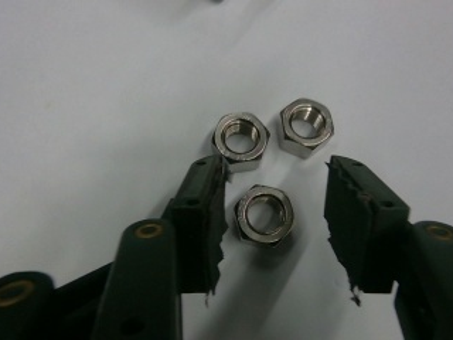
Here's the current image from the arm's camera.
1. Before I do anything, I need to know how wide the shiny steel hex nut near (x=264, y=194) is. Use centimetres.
It's about 2.1 centimetres across.
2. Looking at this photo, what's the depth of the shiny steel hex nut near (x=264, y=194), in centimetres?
11.6 centimetres or so.
